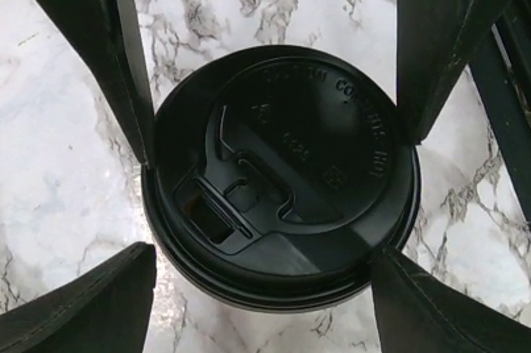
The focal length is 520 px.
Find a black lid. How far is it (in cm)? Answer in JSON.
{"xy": [285, 177], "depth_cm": 15.3}
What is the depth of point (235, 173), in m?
0.152
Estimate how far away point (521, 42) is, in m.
0.326
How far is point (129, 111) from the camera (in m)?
0.131
